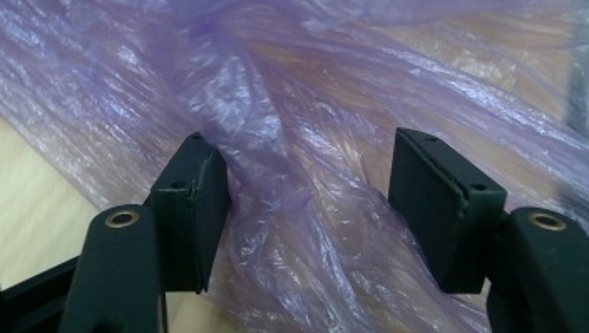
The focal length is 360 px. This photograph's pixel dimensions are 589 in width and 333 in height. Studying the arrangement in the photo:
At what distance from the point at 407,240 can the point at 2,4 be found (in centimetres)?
15.7

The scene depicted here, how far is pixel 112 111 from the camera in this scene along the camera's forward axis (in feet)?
0.39

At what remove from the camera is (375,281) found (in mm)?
104

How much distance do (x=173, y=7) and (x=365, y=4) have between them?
7.7 centimetres

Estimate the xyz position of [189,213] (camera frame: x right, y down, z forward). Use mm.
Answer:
(-22, 10, 75)

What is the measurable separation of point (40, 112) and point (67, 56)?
23mm

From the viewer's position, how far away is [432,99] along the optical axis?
13.3 cm

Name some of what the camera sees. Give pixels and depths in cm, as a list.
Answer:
- bag [303, 77]: 13.5 cm

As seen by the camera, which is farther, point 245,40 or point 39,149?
point 245,40

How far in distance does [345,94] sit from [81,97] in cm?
9.2

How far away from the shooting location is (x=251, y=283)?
0.10 meters

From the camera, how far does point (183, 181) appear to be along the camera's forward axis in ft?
0.26

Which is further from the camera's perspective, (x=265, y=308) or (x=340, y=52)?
(x=340, y=52)

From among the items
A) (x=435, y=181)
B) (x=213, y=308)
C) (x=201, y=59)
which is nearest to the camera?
(x=435, y=181)

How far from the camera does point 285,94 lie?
132 mm

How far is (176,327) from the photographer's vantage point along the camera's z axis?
102 mm

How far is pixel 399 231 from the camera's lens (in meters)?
0.11

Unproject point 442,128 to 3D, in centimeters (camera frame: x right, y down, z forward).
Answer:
(5.4, -1.4, 13.3)
